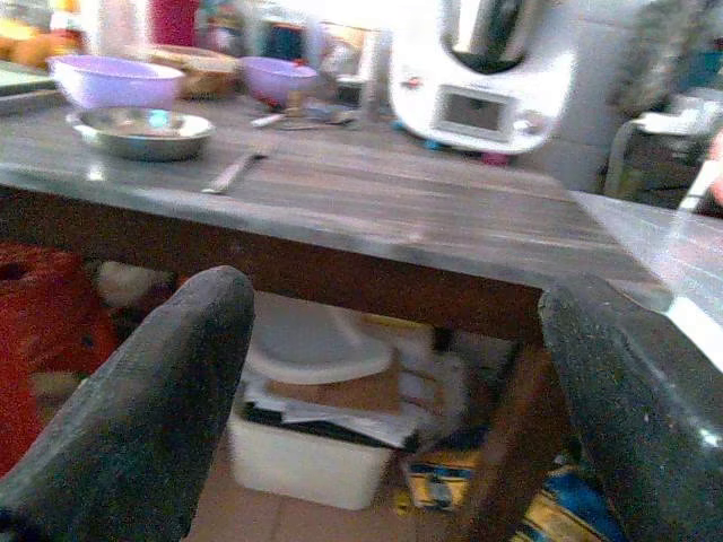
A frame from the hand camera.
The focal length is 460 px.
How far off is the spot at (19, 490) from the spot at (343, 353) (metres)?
They're about 0.86 m apart.
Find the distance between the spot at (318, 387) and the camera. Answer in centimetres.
Approximately 84 cm.
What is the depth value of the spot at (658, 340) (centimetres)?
Depth: 7 cm.
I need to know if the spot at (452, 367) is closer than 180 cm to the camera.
yes
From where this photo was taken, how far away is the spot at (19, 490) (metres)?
0.05 m or so.
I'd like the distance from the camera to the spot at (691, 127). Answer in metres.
About 0.73 m from the camera.
